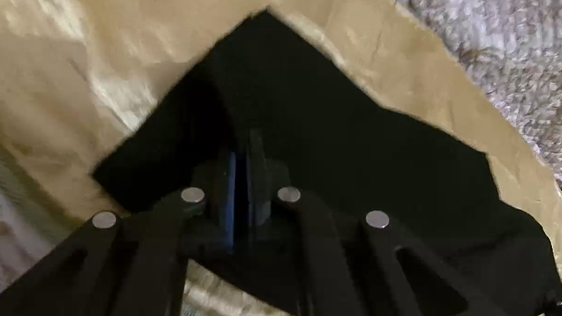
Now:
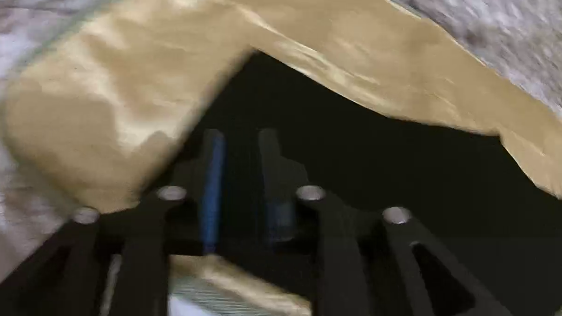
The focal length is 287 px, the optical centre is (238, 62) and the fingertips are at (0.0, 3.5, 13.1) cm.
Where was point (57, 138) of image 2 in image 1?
[7, 82]
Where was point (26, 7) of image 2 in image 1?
out of view
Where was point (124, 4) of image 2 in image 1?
out of view
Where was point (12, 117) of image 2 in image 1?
out of view
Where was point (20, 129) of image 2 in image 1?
out of view
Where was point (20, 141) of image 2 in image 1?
out of view
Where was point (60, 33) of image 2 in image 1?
out of view
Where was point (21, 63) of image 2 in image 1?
out of view
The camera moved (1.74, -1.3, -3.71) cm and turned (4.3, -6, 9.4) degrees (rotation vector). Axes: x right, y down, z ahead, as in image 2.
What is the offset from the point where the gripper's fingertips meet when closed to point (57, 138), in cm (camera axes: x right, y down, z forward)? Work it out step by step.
In image 1: (7, 82)
Lens distortion: too large to triangulate
Depth by eye ≈ 14.8 cm
Right of the camera ≈ -11.2 cm
Down from the camera ≈ 4.7 cm
From the fingertips = (right, down, depth) - fingertips = (-11.2, 4.7, 14.8) - (0.0, 3.5, 13.1) = (-11.2, 1.2, 1.7) cm
Between the fingers? no
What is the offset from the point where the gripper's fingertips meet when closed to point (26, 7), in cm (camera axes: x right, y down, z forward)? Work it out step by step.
In image 1: out of view, so can't triangulate
Depth by eye ≈ 20.1 cm
Right of the camera ≈ -18.9 cm
Down from the camera ≈ -4.9 cm
From the fingertips = (right, down, depth) - fingertips = (-18.9, -4.9, 20.1) - (0.0, 3.5, 13.1) = (-18.9, -8.4, 7.0) cm
Between the fingers? no
